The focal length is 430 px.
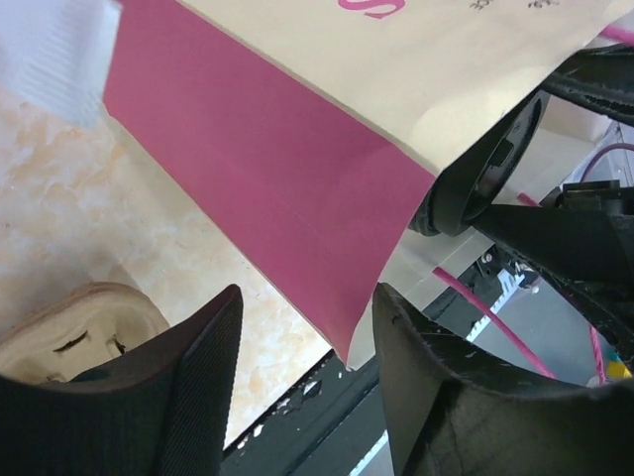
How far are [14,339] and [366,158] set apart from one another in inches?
8.47

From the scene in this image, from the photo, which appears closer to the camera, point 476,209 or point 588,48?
point 588,48

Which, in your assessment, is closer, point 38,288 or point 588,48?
point 588,48

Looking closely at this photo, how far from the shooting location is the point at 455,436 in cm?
6.6

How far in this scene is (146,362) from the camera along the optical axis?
80mm

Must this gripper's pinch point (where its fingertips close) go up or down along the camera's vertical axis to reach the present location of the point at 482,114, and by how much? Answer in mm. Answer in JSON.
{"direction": "up", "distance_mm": 48}

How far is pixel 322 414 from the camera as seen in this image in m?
0.42

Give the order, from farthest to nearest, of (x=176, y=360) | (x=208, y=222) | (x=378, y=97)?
(x=208, y=222), (x=378, y=97), (x=176, y=360)

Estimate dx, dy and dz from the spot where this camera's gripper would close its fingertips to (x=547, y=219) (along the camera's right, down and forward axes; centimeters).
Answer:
(11.7, -2.8, 6.3)

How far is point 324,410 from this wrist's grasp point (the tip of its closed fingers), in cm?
30.7

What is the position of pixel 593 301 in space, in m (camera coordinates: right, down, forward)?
(0.119, 0.027, 0.184)

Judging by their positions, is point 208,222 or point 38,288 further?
point 208,222

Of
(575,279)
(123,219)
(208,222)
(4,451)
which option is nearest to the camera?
(4,451)

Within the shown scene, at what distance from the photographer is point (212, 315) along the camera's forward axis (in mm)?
109

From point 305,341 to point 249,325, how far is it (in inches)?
2.44

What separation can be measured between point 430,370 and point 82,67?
7.1cm

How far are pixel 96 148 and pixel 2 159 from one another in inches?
2.25

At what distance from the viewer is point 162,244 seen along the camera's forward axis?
1.079 ft

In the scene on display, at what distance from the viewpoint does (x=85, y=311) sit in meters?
0.24

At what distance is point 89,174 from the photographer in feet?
0.98

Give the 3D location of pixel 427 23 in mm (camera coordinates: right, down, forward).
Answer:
(32, -62, 124)

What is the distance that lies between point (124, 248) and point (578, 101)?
0.29 metres

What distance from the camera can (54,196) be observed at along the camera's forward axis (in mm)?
288

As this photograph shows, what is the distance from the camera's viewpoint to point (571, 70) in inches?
5.84

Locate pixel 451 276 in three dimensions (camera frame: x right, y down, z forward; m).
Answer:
(0.068, 0.019, 0.219)

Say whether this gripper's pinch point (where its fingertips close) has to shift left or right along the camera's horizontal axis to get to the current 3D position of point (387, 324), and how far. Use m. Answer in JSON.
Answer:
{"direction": "right", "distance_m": 0.023}

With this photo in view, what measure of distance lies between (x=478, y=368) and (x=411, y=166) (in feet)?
0.15
